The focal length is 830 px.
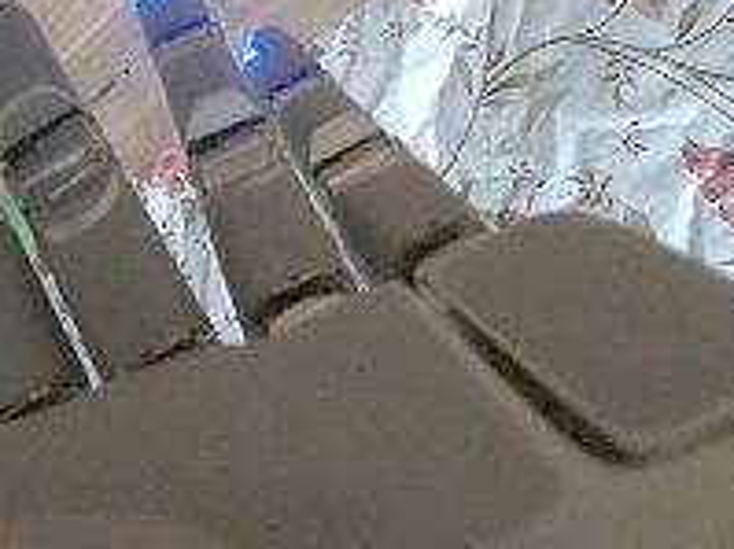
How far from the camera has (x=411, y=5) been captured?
60.0 cm

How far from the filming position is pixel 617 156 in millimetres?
576

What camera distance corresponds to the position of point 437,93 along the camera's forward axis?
616mm

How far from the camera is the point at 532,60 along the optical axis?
1.909 ft

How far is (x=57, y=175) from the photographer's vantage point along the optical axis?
11.2 centimetres

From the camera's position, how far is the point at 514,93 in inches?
23.35
